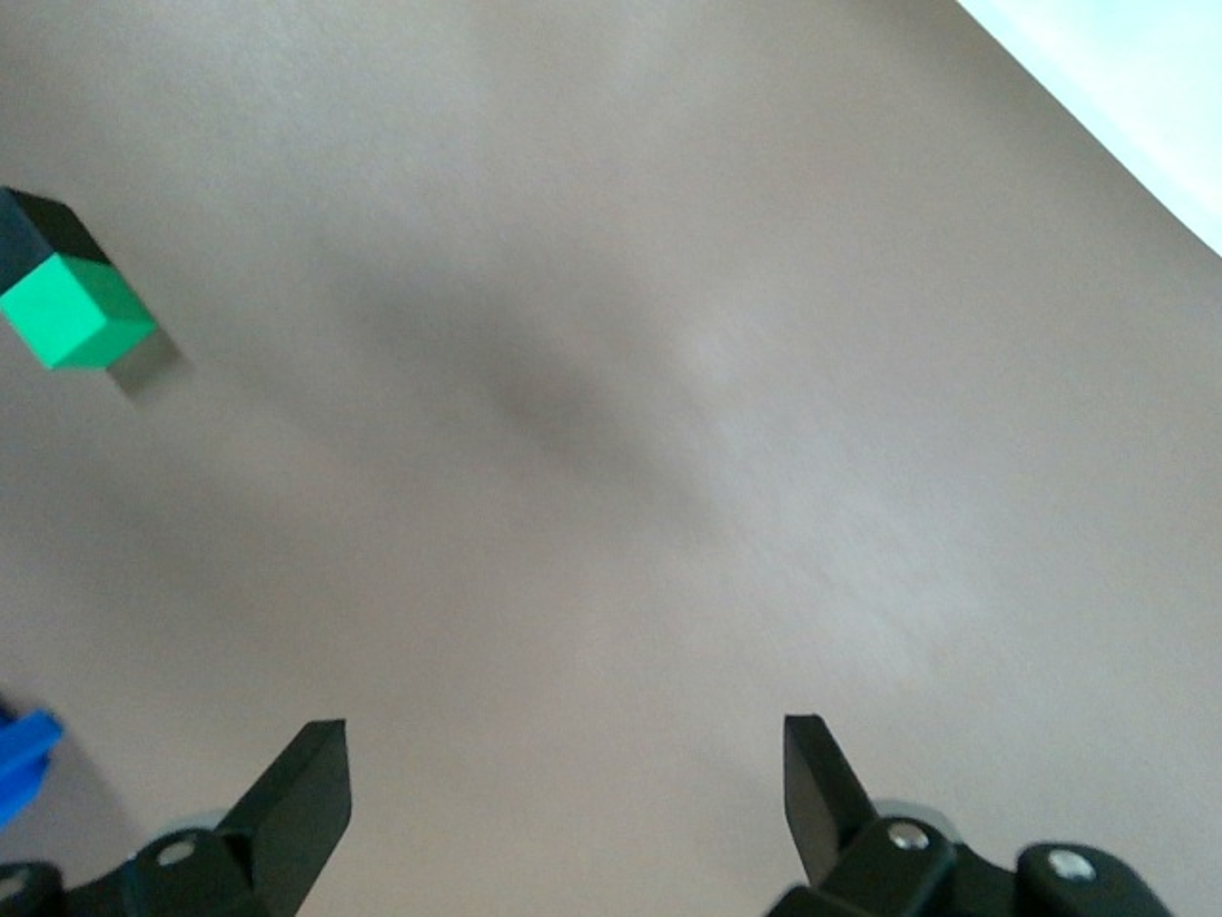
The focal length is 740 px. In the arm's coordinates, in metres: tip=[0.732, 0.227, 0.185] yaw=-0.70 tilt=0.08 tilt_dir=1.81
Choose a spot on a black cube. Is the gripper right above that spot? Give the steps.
Black cube: pixel (37, 234)
Going straight down, the gripper lands at: (613, 560)
Error right in the image ≈ -0.239 m
Error up in the image ≈ 0.148 m
Image right, in the arm's axes = (cos(yaw), sin(yaw)) = (cos(-0.70), sin(-0.70)) = (0.765, -0.644)
Image up, in the arm's axes = (-sin(yaw), cos(yaw)) = (0.644, 0.765)
Move = error right · image right + error up · image up = -0.239 · (0.765, -0.644) + 0.148 · (0.644, 0.765) = (-0.088, 0.267) m
New position = tip + move = (0.732, 0.227) + (-0.088, 0.267) = (0.644, 0.494) m
Distance to move = √((-0.088)² + 0.267²) = 0.281 m
Lined up (within 0.02 m)? 0.281 ≥ 0.02, so no
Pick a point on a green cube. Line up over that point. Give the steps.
Green cube: pixel (73, 312)
Going straight down, the gripper lands at: (613, 560)
Error right in the image ≈ -0.226 m
Error up in the image ≈ 0.115 m
Image right, in the arm's axes = (cos(yaw), sin(yaw)) = (cos(-0.70), sin(-0.70)) = (0.765, -0.644)
Image up, in the arm's axes = (-sin(yaw), cos(yaw)) = (0.644, 0.765)
Move = error right · image right + error up · image up = -0.226 · (0.765, -0.644) + 0.115 · (0.644, 0.765) = (-0.099, 0.234) m
New position = tip + move = (0.732, 0.227) + (-0.099, 0.234) = (0.633, 0.461) m
Distance to move = √((-0.099)² + 0.234²) = 0.254 m
Lined up to begin with (within 0.02 m)? 0.254 ≥ 0.02, so no
